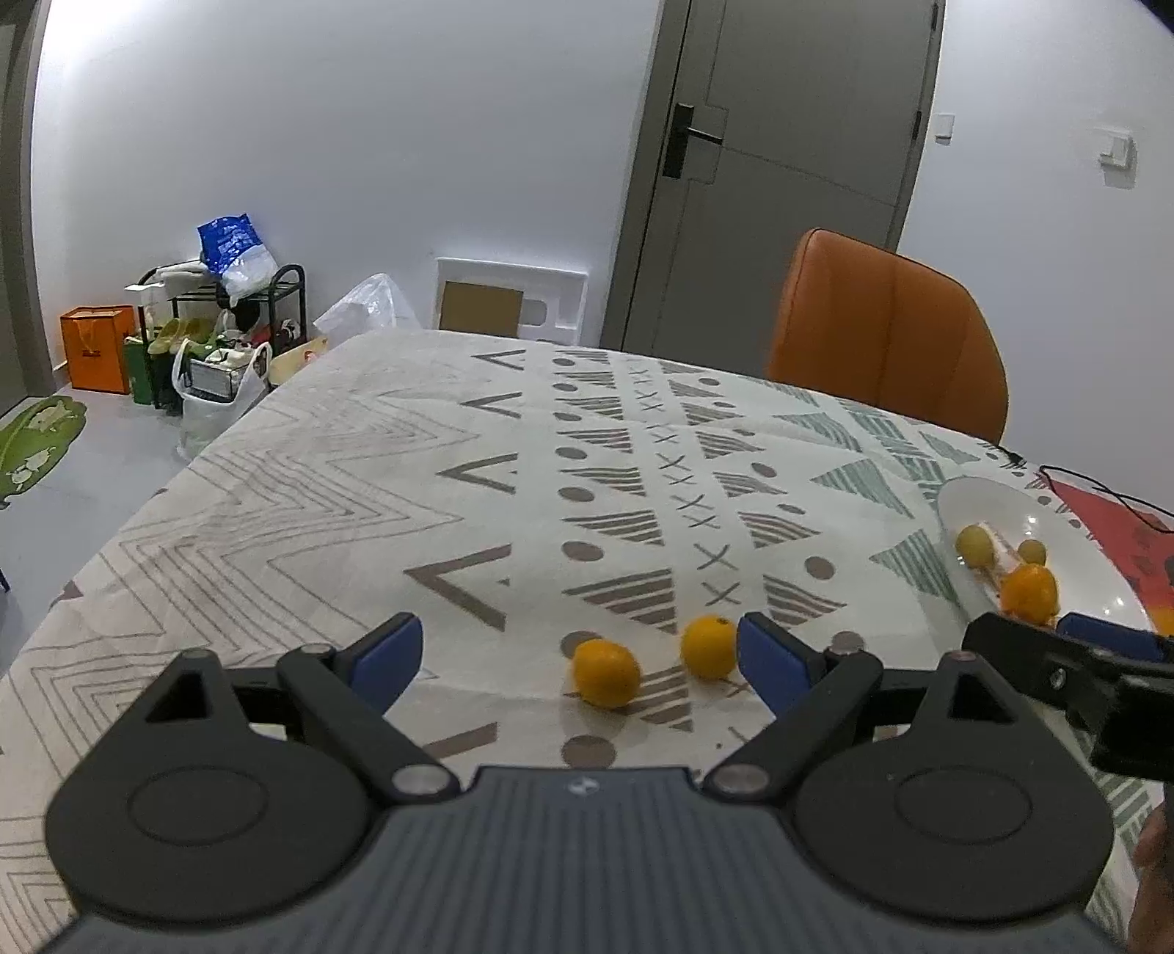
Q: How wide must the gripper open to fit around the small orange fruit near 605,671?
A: About 2.4 cm
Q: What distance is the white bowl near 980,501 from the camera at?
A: About 30.6 cm
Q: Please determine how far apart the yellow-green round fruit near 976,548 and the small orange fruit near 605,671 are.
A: About 25.1 cm
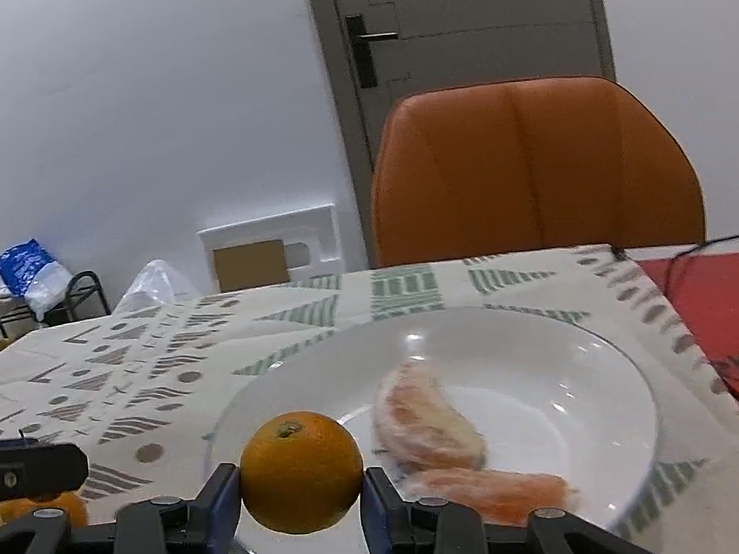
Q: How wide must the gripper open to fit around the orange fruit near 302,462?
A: About 3.0 cm
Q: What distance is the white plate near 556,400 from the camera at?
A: About 25.2 cm
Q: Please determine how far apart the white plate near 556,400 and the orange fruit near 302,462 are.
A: About 17.8 cm
